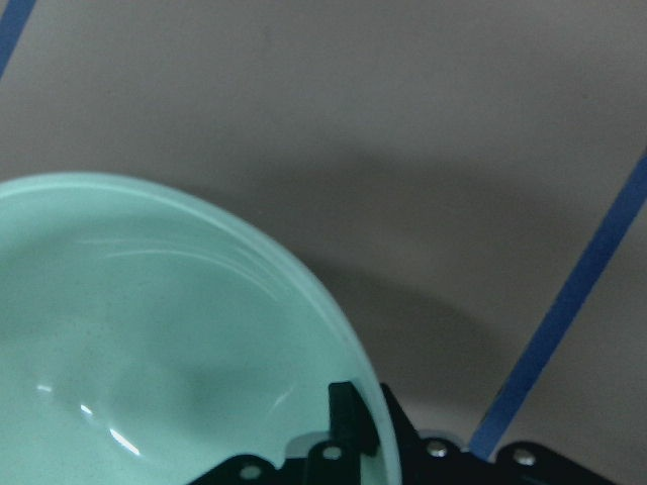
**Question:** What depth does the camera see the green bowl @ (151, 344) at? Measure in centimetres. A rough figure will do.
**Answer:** ~17 centimetres.

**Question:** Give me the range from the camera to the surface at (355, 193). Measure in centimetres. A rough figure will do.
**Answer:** ~17 centimetres.

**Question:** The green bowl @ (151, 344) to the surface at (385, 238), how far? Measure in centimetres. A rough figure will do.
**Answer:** ~9 centimetres.

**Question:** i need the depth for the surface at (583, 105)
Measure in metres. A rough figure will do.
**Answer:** ~0.17 metres.

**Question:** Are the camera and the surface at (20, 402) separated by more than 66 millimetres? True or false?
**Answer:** True.

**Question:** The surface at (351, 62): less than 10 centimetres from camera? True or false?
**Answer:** False.

